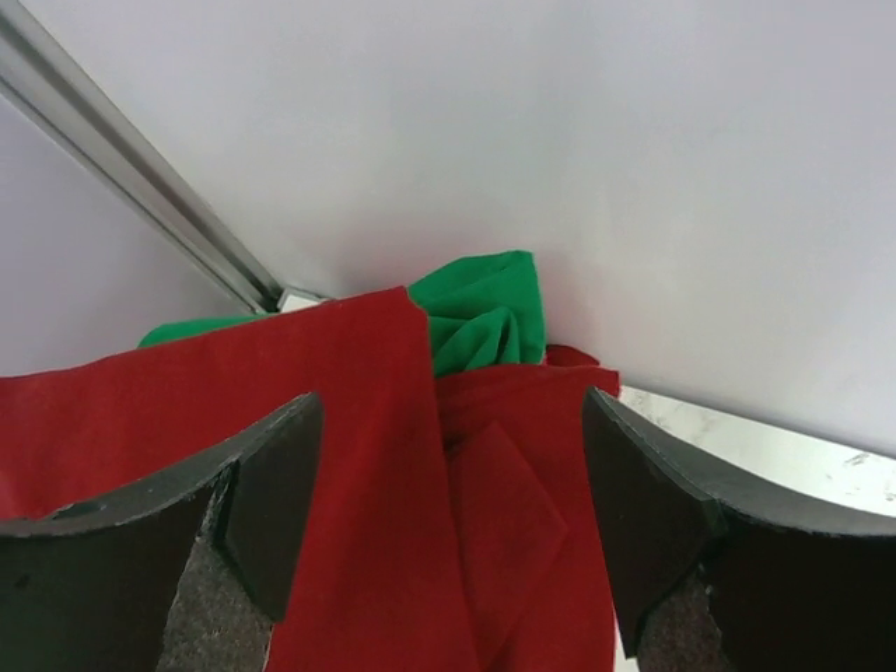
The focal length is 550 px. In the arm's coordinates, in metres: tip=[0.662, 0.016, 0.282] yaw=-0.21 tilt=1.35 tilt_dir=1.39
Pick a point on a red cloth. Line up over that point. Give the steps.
Red cloth: pixel (389, 595)
Where the gripper would land: (471, 458)
Error right in the image ≈ -0.026 m
Error up in the image ≈ -0.045 m
Image right, in the arm's axes = (cos(yaw), sin(yaw)) = (cos(-0.21), sin(-0.21)) = (0.978, -0.208)
Image up, in the arm's axes = (-sin(yaw), cos(yaw)) = (0.208, 0.978)
Move = error right × image right + error up × image up = -0.026 × (0.978, -0.208) + (-0.045) × (0.208, 0.978) = (-0.035, -0.039) m
New position = tip + move = (0.662, 0.016) + (-0.035, -0.039) = (0.627, -0.023) m
Distance to move = √((-0.035)² + (-0.039)²) = 0.052 m
Lined up already (within 0.02 m)? 0.052 ≥ 0.02, so no
